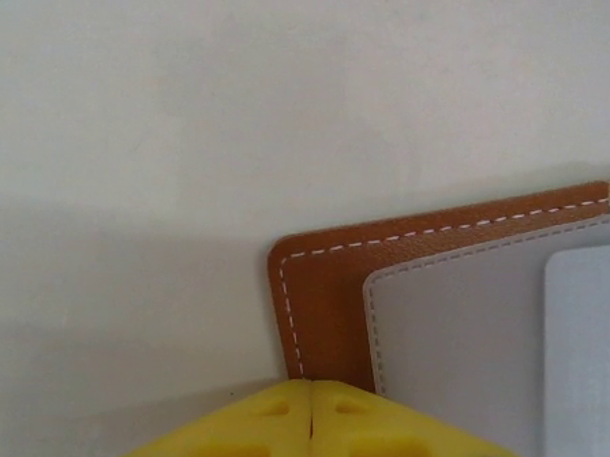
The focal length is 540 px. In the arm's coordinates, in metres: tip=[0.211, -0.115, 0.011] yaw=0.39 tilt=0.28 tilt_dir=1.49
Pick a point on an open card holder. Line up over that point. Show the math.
Open card holder: at (325, 289)
Going straight down, the gripper lands at: (313, 406)
Gap right in the picture ≈ 0.002 m
Gap up in the picture ≈ 0.022 m
Picture right, in the arm's axes = (cos(yaw), sin(yaw)) = (cos(0.39), sin(0.39)) = (0.925, 0.380)
Picture up, in the arm's axes = (-sin(yaw), cos(yaw)) = (-0.380, 0.925)
Move = gap right × picture right + gap up × picture up = 0.002 × (0.925, 0.380) + 0.022 × (-0.380, 0.925) = (-0.007, 0.021) m
Target = tip + move = (0.211, -0.115) + (-0.007, 0.021) = (0.204, -0.094) m
Length of the move = √((-0.007)² + 0.021²) = 0.022 m
Lined up already (within 0.02 m)? 0.022 ≥ 0.02, so no
